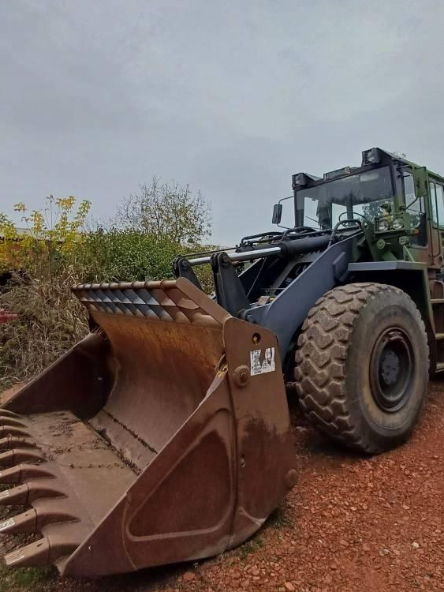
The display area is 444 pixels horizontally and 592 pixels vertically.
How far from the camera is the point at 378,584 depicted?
1.99 metres

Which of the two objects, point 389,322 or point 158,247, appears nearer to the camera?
point 389,322

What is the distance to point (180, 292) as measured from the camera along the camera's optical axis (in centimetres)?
228

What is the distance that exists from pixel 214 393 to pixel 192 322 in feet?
1.54

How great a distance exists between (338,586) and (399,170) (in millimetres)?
3919

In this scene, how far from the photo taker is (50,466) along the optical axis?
264 cm

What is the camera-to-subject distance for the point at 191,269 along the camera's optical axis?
3985 mm

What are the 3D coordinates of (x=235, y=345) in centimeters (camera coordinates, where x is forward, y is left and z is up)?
(222, -7, -24)

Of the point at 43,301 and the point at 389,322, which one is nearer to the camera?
the point at 389,322

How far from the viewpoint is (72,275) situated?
6428mm

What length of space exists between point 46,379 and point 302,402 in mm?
2086

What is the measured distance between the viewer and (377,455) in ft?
10.6

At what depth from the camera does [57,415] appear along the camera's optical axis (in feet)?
12.1

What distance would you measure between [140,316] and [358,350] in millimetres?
1507

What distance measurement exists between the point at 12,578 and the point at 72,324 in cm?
383

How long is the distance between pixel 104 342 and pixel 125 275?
3.38 m

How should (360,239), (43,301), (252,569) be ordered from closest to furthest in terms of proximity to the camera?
(252,569) → (360,239) → (43,301)

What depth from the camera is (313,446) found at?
134 inches

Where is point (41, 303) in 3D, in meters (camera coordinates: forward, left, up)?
(5.84, 2.27, -0.09)

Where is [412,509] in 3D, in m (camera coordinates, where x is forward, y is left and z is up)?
(2.55, -1.09, -1.22)

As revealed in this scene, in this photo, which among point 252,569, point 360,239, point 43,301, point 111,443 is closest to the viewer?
point 252,569

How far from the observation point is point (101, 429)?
349 centimetres
